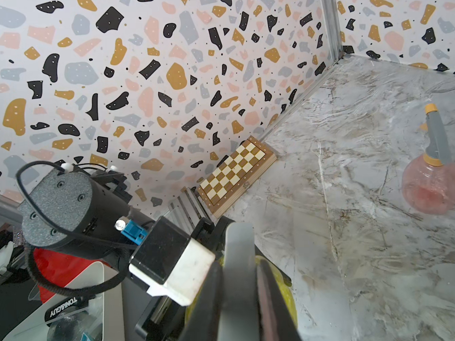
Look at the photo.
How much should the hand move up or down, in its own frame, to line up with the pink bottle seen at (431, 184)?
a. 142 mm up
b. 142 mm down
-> b.
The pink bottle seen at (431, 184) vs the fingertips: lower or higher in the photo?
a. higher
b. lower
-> a.
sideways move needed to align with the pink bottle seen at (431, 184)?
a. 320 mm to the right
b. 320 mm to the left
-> a.
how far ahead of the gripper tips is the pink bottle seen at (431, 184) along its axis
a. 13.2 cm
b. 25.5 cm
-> b.
